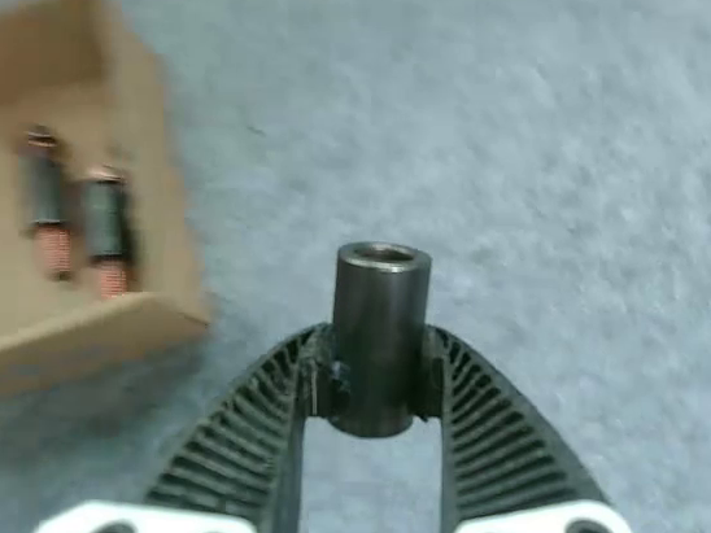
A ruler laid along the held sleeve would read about 40mm.
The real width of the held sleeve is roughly 18mm.
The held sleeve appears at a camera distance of 115mm.
